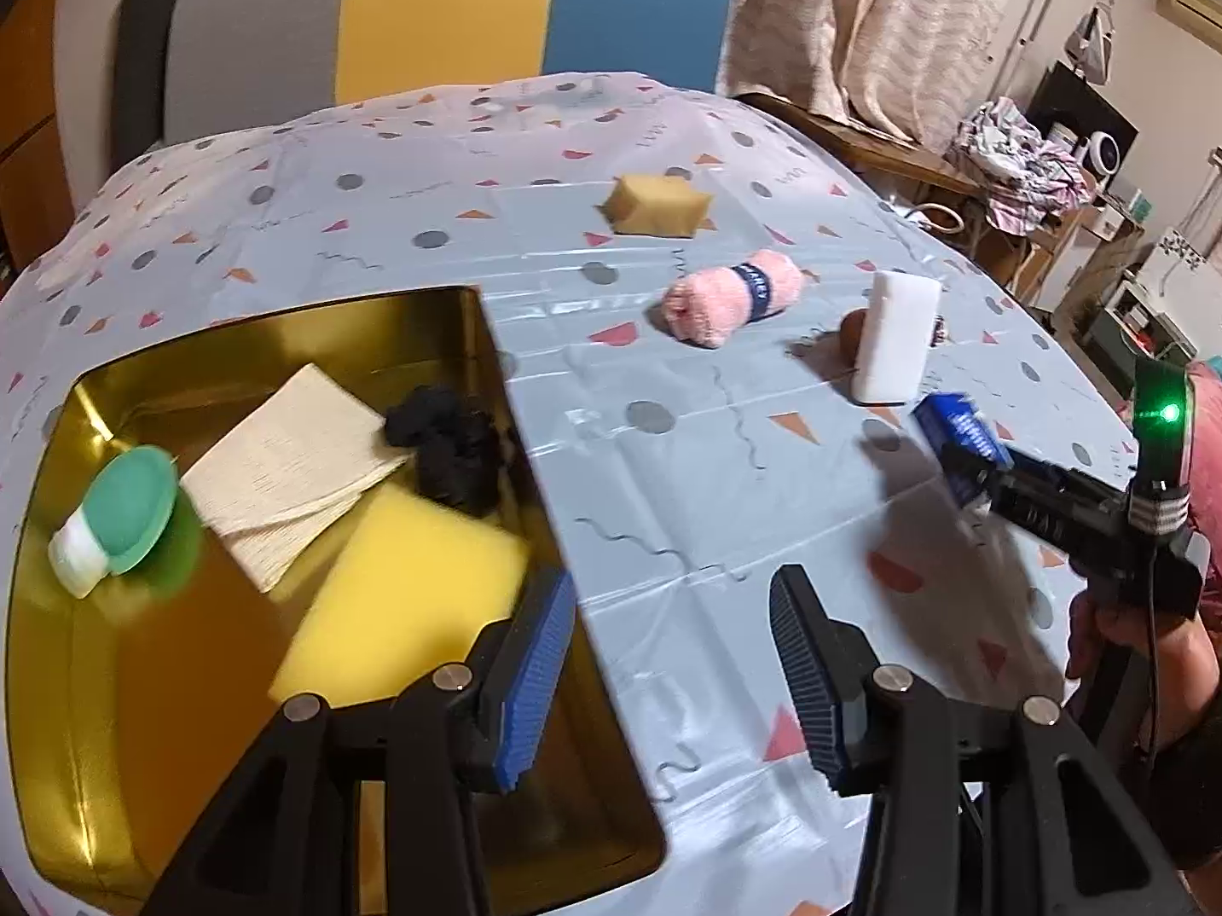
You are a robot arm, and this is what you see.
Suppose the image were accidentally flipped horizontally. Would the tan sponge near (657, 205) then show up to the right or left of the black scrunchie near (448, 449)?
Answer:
Left.
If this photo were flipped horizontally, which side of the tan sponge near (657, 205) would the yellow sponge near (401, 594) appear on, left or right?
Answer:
Right.
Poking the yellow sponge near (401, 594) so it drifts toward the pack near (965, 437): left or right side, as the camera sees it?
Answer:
Left.
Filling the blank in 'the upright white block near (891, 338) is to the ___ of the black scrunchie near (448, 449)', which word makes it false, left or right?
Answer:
Left.
